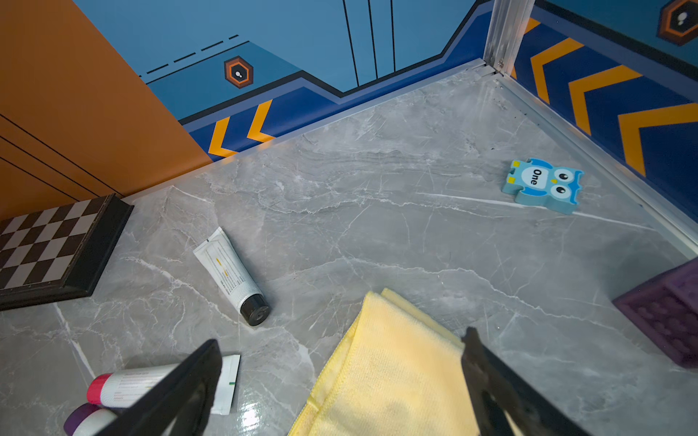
If the owl were knocked straight sideways toward the farther of the photo's left and right edges, which edge would it head for, right or left?
Answer:
left
If the gripper must move toward the owl, should it shift left or right in this view?
Answer:
right
